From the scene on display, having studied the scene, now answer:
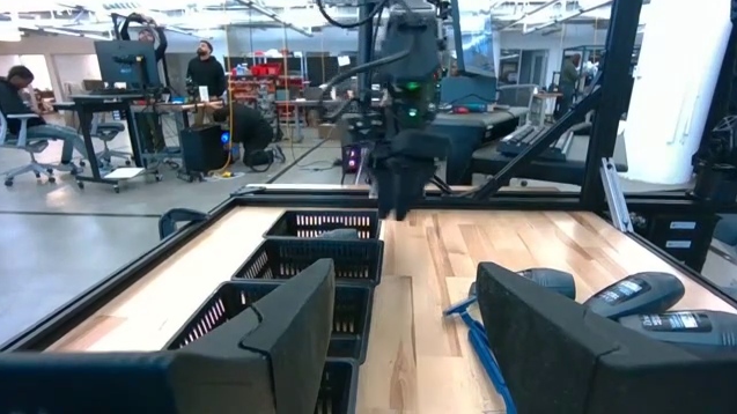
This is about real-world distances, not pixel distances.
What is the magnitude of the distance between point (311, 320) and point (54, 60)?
5.276 m

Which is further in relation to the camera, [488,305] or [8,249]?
[8,249]

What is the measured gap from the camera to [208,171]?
12.081 feet

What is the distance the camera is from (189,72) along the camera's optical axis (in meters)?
3.832

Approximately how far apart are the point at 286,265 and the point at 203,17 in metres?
4.342

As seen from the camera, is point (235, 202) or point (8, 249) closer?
point (235, 202)

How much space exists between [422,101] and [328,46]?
412.8 centimetres

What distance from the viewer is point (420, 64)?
37.2 cm

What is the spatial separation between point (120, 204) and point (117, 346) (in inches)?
129.16

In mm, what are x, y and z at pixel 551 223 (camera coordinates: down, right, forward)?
(31, 338, 686)

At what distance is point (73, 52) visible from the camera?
155.33 inches

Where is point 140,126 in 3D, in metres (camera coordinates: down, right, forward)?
(-0.743, -2.104, 3.458)

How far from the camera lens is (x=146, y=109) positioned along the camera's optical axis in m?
3.382

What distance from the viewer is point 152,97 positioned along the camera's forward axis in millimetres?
3309

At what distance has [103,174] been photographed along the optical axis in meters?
3.499

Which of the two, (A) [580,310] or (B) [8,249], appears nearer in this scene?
(A) [580,310]

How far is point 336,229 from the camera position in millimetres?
596
